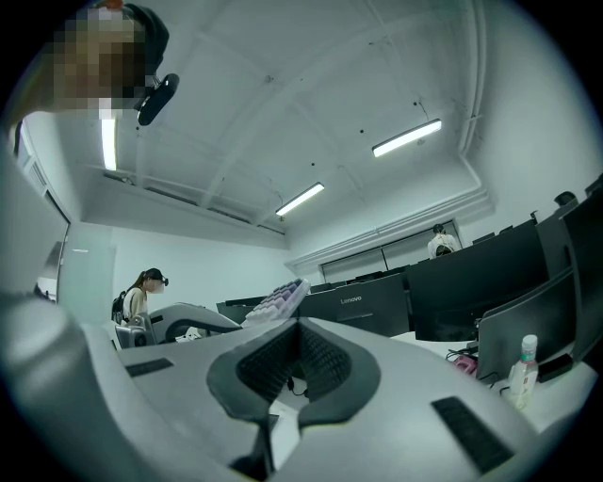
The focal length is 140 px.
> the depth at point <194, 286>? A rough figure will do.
Looks like 225 centimeters.
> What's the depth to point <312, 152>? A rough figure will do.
Approximately 240 centimeters.
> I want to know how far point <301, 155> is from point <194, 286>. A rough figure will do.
~319 centimeters
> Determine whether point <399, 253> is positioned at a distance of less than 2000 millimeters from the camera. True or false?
false
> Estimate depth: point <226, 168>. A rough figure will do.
Maybe 222 centimeters.
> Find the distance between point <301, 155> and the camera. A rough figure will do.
The depth is 244 centimeters.
